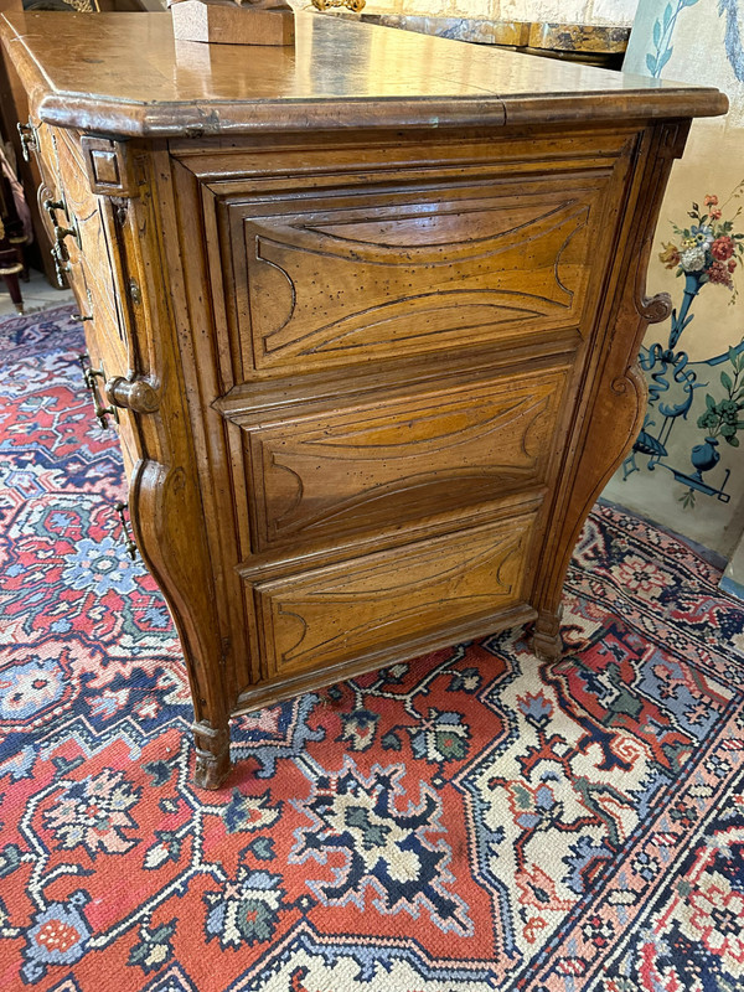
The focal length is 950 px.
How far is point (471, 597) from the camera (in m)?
1.10
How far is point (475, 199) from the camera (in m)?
0.83
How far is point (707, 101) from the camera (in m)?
0.84
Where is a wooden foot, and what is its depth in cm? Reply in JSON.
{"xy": [211, 754], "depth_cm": 101.4}
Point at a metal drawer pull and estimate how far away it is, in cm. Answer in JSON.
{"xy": [60, 238], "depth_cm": 121.1}
